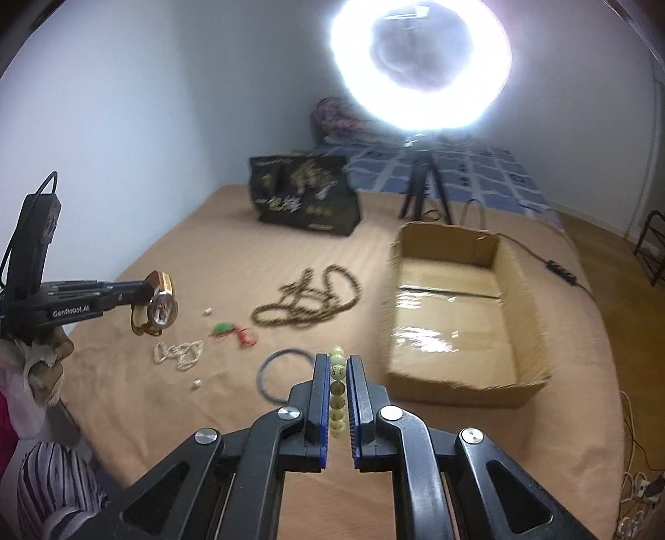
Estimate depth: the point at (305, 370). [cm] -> It's 28.6 centimeters away.
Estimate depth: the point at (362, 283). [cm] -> It's 39.0 centimeters away.
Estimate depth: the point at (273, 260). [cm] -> It's 46.0 centimeters away.
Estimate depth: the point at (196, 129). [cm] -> It's 62.8 centimeters away.
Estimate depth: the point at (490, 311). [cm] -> It's 31.5 centimeters away.
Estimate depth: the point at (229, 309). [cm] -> It's 37.3 centimeters away.
